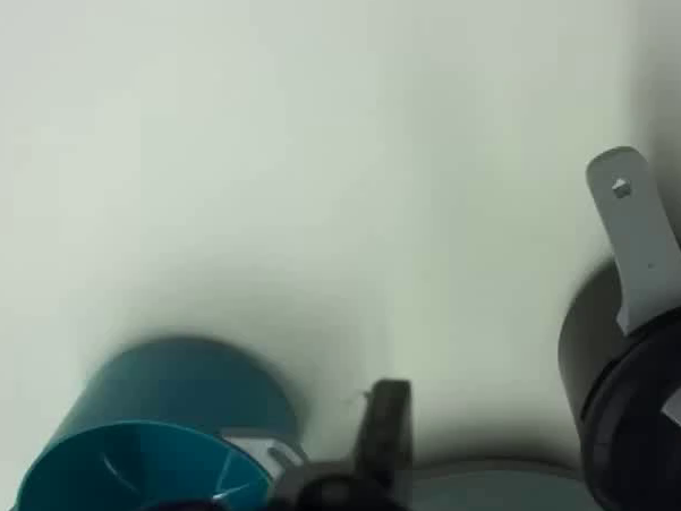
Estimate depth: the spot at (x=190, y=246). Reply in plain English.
Close to 0.404 metres.
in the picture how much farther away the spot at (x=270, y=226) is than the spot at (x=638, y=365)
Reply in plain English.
0.071 metres, approximately.
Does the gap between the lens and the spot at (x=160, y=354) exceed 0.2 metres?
yep
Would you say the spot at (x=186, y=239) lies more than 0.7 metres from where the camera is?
nope
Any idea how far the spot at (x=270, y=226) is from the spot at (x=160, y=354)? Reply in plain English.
Just about 0.080 metres.
